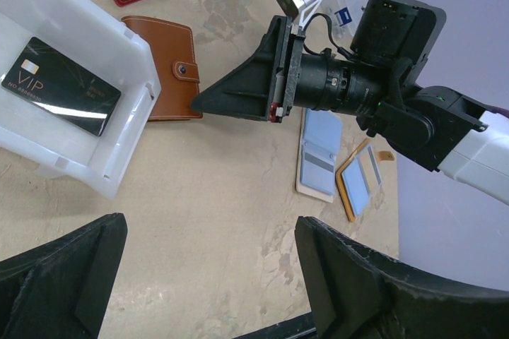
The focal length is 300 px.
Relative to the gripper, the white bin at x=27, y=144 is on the left.
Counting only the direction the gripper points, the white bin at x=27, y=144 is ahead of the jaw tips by 7.2 cm.
